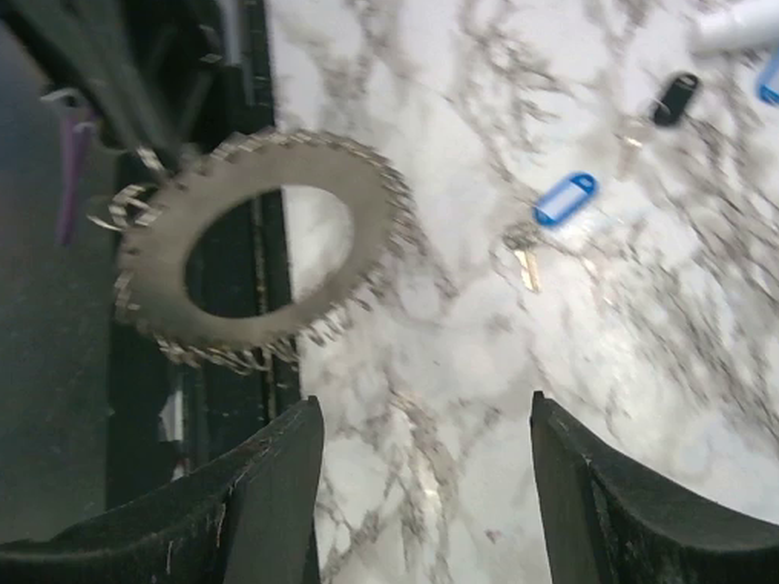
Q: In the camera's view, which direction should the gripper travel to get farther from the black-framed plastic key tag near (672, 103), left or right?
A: Left
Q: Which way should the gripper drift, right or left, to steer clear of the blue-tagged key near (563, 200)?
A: Left
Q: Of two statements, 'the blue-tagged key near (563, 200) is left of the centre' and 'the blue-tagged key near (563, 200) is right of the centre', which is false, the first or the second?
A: The first
